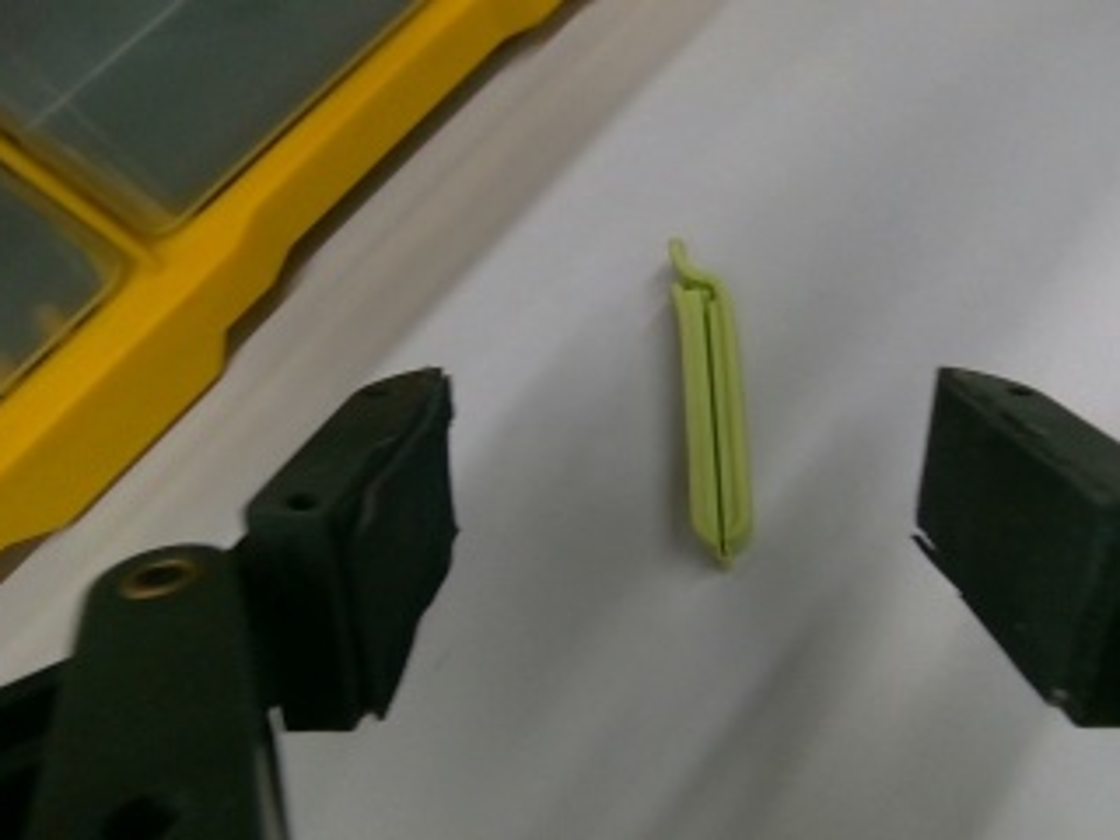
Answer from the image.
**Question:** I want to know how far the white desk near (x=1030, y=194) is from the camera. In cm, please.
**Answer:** Around 15.9 centimeters.

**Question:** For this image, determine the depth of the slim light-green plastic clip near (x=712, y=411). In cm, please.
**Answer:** That's 14.5 centimeters.

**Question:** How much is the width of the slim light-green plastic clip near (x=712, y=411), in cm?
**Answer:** 1.2 centimeters or so.

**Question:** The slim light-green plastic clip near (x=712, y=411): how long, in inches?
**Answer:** Roughly 2.3 inches.

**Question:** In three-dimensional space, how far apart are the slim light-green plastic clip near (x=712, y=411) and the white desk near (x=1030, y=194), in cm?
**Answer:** It comes to 8.4 centimeters.

